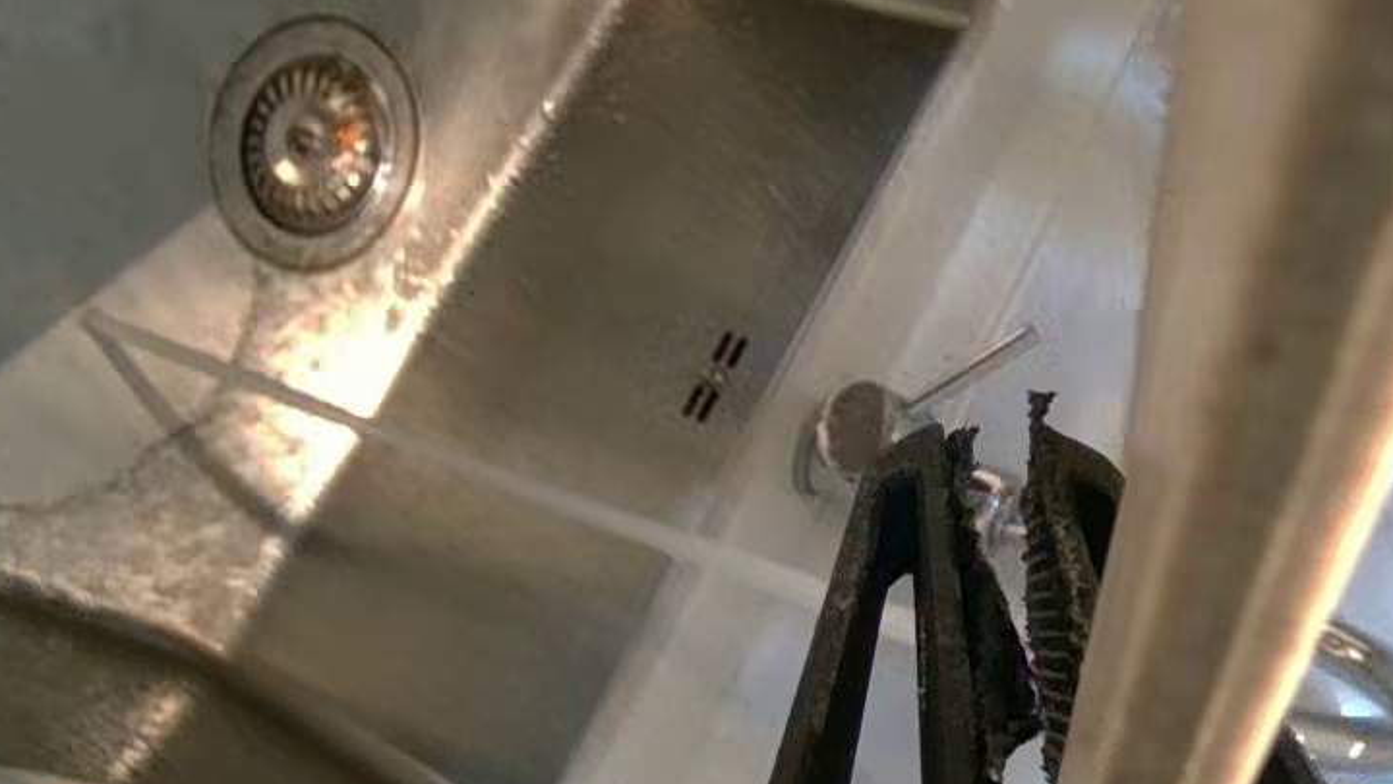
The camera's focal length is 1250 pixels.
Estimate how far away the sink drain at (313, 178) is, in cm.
57.0
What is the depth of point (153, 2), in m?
0.488
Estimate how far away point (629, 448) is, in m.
0.637
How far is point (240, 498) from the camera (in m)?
0.611
